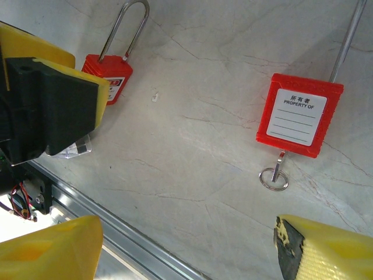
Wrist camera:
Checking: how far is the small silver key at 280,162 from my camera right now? The camera is separated from the small silver key at 280,162 by 14.9 centimetres.
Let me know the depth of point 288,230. From the viewpoint of this photo, point 288,230 is 8.0 centimetres away.
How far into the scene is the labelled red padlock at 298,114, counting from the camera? The labelled red padlock at 298,114 is at a depth of 13.7 centimetres.
